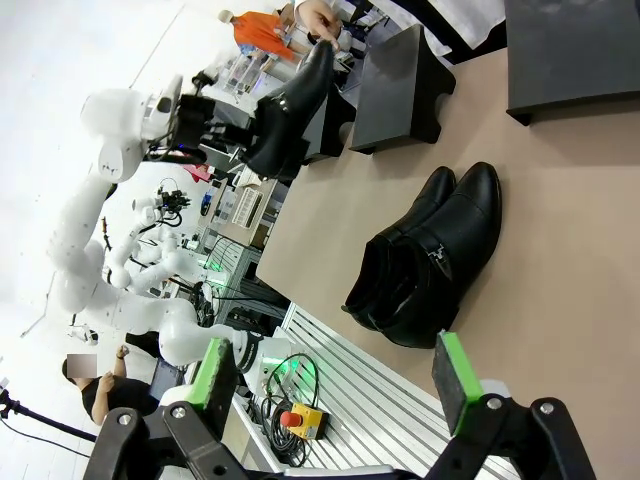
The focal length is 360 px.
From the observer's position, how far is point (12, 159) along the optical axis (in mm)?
3374

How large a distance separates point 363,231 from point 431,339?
33.5 centimetres

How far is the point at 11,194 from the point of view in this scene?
3.414 meters

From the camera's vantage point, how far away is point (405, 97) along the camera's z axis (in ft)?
2.042

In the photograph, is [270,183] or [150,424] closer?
[150,424]

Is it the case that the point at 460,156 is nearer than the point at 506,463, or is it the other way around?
the point at 506,463

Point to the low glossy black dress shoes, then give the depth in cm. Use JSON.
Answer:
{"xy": [429, 255], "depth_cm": 42.5}

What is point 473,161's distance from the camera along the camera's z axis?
52.9 centimetres

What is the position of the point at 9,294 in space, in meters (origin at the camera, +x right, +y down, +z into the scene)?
(-4.052, 0.614, 3.422)

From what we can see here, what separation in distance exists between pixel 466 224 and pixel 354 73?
12.136 feet

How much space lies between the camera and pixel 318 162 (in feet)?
3.652

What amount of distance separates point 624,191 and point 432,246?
246 millimetres

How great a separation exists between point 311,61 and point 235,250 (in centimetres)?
175.1

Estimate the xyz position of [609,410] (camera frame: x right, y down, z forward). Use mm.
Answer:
(269, 152, 234)

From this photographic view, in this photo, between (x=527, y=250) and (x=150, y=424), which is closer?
(x=150, y=424)

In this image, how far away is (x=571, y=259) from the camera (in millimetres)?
334

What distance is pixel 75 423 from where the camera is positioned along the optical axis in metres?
3.341

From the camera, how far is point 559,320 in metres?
0.323
